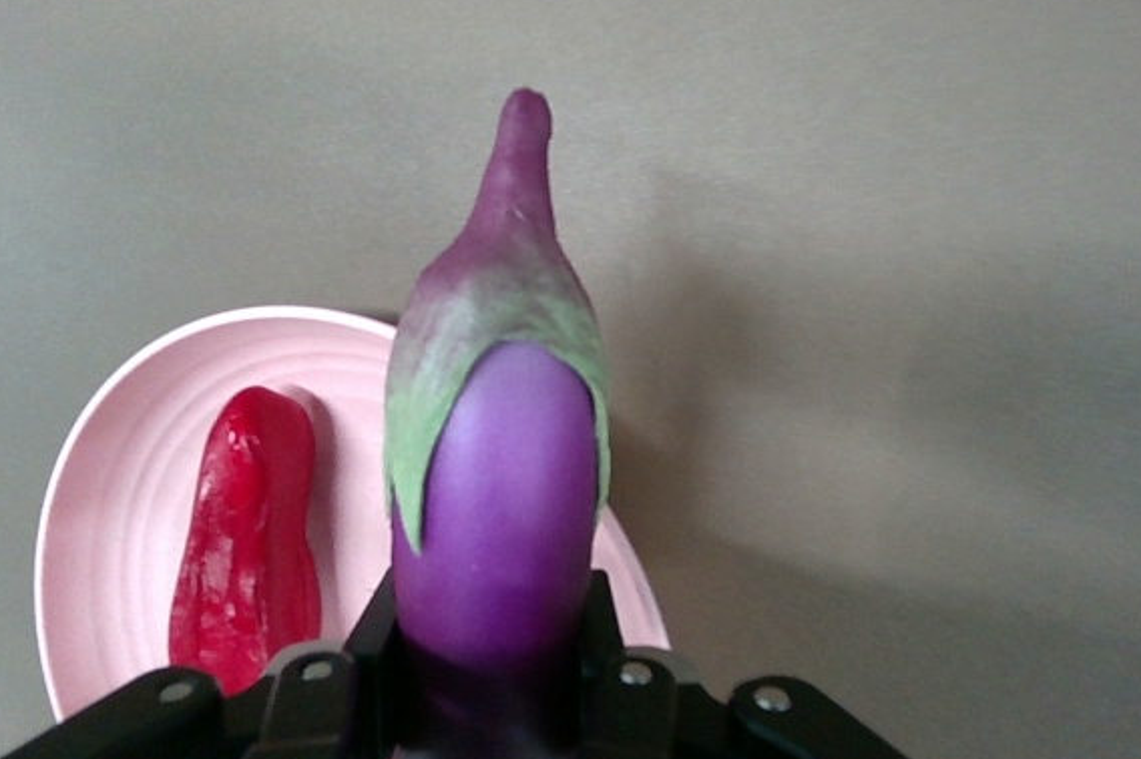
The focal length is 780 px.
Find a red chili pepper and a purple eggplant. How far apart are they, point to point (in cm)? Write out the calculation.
Red chili pepper: pixel (250, 539), depth ≈ 19.7 cm
Purple eggplant: pixel (497, 513), depth ≈ 10.8 cm
Gap in the image plane ≈ 7.3 cm
Depth gap = 19.7 − 10.8 = 8.9 cm
Straight-line distance = √(gap in the image plane² + depth gap²) = √(7.3² + 8.9²) = 11.5 cm
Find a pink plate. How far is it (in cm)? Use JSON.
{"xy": [105, 519], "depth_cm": 23.6}
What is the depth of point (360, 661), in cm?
12.2
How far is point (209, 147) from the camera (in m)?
0.229
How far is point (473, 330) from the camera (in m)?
0.107
